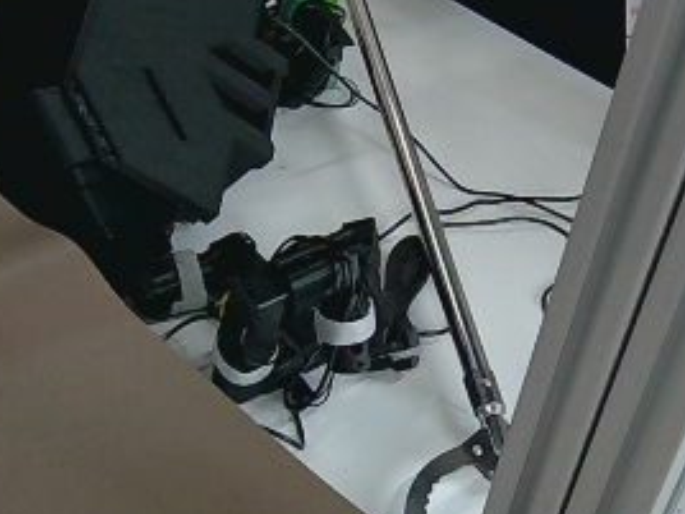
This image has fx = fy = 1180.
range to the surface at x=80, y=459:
56.0 centimetres.
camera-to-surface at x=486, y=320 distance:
87.5 centimetres.
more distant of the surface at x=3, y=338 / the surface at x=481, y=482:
The surface at x=481, y=482.
